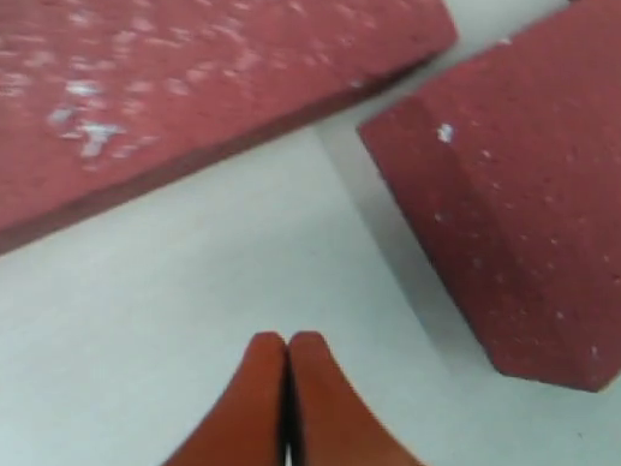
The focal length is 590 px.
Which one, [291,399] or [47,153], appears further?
[47,153]

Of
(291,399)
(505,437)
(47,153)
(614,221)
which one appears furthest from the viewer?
(505,437)

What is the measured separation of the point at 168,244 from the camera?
0.668 feet

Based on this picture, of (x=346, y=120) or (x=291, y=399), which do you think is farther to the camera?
(x=346, y=120)

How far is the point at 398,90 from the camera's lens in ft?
0.793

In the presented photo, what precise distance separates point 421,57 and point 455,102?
0.061ft

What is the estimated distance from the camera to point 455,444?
0.773ft

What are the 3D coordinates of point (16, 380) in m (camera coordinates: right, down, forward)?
(-0.092, 0.046, 0.183)

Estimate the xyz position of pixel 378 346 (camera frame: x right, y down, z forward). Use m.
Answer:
(0.026, 0.043, 0.229)

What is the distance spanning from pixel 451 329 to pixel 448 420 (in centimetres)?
3.5

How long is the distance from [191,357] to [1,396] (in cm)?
5.9

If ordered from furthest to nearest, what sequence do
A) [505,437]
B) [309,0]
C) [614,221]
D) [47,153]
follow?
1. [505,437]
2. [614,221]
3. [309,0]
4. [47,153]

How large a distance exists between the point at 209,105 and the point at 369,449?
110 mm

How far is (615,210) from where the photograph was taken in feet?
0.685

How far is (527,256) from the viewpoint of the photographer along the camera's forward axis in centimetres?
19.6

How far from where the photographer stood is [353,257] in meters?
0.229

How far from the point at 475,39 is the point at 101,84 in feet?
0.571

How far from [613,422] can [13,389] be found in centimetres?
23.8

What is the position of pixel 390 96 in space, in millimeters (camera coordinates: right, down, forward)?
(32, -55, 241)

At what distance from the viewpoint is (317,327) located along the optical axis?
0.220 m

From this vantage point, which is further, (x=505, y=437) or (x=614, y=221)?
(x=505, y=437)

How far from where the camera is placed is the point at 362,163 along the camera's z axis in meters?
0.235

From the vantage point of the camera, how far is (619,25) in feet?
0.735
